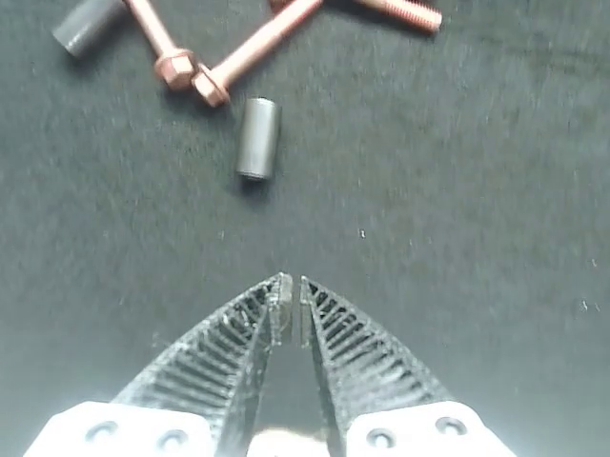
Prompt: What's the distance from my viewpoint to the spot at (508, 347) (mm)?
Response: roughly 197mm

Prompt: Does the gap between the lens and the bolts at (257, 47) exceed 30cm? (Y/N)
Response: N

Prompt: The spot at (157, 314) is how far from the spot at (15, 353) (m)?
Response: roughly 0.075m

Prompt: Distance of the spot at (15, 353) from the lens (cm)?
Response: roughly 21.7cm

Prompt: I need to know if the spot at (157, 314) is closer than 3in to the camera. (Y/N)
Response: N

